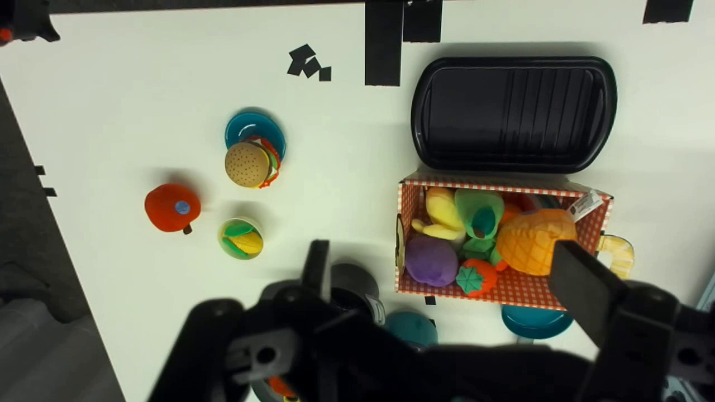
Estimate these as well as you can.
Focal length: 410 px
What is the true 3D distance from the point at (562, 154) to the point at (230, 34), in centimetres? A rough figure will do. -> The distance separating the point at (562, 154) and the point at (230, 34) is roughly 49cm.
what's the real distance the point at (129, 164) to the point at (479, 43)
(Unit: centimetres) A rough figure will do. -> The point at (129, 164) and the point at (479, 43) sit about 59cm from each other.
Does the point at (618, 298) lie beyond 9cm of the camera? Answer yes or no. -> Yes.
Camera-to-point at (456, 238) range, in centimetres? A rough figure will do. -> The point at (456, 238) has a depth from the camera of 60cm.
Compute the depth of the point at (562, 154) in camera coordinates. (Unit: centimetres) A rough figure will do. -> Looking through the camera, the point at (562, 154) is about 56cm away.
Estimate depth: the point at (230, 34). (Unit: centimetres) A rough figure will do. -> The point at (230, 34) appears at a camera distance of 57cm.
